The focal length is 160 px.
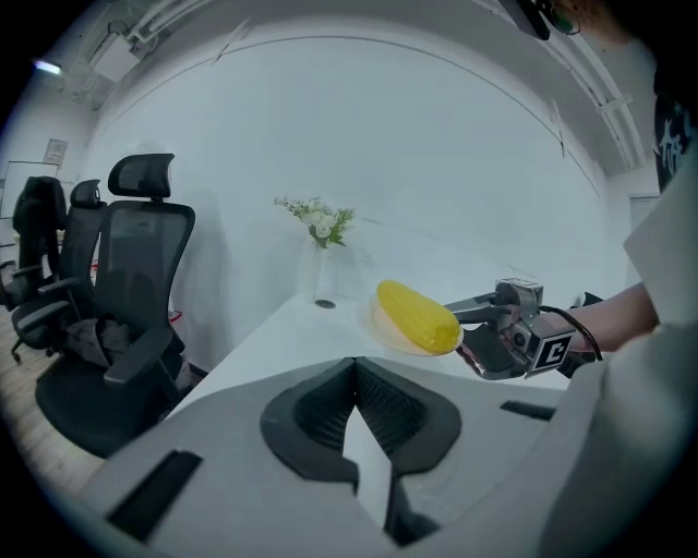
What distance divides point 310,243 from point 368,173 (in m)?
0.372

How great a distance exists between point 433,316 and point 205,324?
106.4cm

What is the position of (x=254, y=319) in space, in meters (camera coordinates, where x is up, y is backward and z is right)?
(-0.196, -0.701, -0.452)

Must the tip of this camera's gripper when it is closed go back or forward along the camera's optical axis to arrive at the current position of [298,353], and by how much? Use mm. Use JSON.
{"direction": "forward", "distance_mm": 179}

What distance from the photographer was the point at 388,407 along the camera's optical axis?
72mm

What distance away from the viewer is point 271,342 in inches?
11.70

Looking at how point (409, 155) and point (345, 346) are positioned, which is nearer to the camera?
point (345, 346)

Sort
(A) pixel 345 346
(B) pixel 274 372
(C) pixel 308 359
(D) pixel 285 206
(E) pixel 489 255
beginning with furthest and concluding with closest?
(E) pixel 489 255 > (D) pixel 285 206 > (A) pixel 345 346 > (C) pixel 308 359 > (B) pixel 274 372

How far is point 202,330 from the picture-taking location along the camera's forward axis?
28.47 inches

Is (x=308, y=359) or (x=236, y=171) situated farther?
(x=236, y=171)

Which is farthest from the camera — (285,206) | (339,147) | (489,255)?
(489,255)

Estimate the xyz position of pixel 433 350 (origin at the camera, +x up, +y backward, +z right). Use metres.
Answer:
(-0.074, -0.150, 0.084)

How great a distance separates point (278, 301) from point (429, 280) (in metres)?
0.652

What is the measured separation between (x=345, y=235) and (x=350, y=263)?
10.9 cm

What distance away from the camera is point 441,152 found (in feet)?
1.801

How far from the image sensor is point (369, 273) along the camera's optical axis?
0.653m

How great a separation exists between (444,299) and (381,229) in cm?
41.5

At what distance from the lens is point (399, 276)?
65.4cm

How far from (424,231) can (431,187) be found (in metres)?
0.186

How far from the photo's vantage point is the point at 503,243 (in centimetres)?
62.0

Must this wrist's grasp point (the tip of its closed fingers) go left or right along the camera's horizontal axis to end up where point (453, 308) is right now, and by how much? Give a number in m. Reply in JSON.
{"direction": "right", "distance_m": 0.142}

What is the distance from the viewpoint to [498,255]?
632mm

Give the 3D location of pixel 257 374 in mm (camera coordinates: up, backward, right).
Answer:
(-149, -214, -144)

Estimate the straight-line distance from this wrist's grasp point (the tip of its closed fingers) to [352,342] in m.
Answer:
0.277

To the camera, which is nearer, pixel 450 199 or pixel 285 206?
pixel 285 206

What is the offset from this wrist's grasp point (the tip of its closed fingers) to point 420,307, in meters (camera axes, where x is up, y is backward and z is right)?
(0.020, -0.065, 0.070)

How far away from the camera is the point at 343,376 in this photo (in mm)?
91
